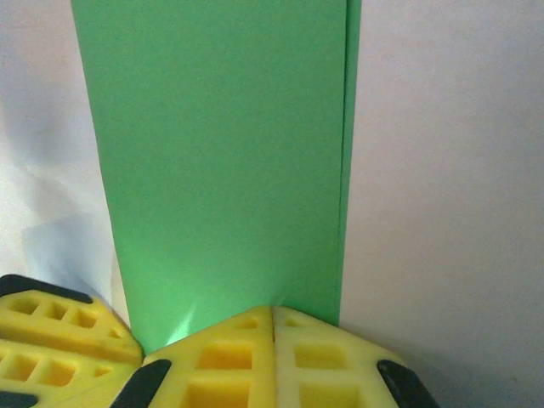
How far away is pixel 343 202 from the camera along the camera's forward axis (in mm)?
71

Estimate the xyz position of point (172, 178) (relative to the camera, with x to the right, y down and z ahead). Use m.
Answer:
(-0.031, -0.008, 0.106)

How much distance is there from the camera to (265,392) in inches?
2.15

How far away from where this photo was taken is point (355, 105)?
0.214ft

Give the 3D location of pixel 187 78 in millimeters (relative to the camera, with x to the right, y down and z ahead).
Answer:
(-23, -35, 92)

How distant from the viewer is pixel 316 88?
6.9 cm

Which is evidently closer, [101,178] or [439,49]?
[439,49]

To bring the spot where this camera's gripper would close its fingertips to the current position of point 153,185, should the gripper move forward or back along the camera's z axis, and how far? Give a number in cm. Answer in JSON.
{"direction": "forward", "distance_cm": 1.9}

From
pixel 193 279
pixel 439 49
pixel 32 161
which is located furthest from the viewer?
pixel 32 161

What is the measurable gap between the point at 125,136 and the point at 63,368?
0.091 m

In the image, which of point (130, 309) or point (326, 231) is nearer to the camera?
point (326, 231)

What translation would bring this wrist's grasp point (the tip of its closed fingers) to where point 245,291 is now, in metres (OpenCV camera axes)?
(-0.009, -0.008, 0.003)

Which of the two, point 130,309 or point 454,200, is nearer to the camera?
point 454,200

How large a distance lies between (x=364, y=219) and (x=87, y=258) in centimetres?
14.4

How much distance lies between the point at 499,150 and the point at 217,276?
7.9 centimetres

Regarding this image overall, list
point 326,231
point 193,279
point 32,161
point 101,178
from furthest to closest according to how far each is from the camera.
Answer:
point 32,161 > point 101,178 > point 193,279 > point 326,231

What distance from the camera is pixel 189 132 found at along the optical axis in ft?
0.315

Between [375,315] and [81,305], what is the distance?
0.453ft

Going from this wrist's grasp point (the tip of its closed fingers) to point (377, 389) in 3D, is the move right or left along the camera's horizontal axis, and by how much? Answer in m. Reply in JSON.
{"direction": "right", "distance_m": 0.017}

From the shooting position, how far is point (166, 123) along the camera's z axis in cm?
10.1

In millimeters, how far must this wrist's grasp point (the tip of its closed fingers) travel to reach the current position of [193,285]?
34

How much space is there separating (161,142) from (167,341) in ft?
0.259

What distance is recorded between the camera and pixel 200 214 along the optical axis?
101 millimetres

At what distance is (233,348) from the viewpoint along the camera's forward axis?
0.072 meters

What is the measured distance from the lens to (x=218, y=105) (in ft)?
0.285

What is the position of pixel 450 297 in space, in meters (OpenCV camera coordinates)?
(0.034, 0.018, 0.062)

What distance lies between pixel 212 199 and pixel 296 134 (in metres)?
0.034
